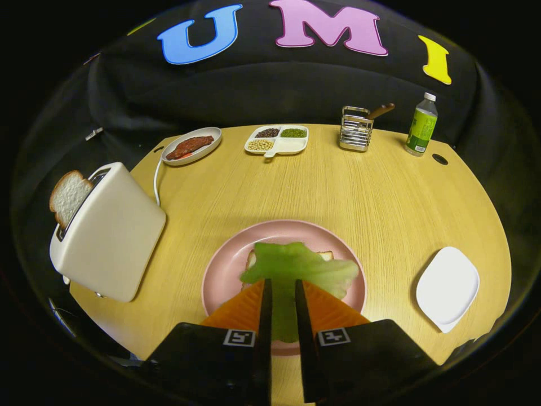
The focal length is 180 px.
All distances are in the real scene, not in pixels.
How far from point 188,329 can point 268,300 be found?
0.196 feet

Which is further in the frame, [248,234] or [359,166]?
[359,166]

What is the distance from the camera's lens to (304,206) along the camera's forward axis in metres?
0.307

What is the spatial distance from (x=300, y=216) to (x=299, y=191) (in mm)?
64

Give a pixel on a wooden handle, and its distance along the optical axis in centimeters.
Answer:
[384,110], 27.0 centimeters

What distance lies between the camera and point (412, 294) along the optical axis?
0.551 ft

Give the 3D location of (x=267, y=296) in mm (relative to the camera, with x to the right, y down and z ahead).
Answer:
(-3, 73, 112)

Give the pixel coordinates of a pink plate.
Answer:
(226, 262)

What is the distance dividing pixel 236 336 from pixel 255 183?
32.5 cm

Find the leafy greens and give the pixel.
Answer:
(293, 268)

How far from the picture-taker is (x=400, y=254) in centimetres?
21.8

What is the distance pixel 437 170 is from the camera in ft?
1.110

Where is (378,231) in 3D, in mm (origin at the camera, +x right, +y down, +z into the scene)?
(170, 50, 252)

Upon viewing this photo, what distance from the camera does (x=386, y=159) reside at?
0.381 meters

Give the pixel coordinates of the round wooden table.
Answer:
[369, 192]

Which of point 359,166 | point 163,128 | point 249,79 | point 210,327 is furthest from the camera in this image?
point 163,128

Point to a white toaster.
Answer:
[110,237]

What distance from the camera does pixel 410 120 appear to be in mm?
480

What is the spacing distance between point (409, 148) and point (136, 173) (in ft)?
2.778

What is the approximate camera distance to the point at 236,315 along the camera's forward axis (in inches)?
3.43

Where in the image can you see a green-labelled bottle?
(421, 125)

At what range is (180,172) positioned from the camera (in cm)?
44.2

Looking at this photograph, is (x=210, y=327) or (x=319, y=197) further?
(x=319, y=197)
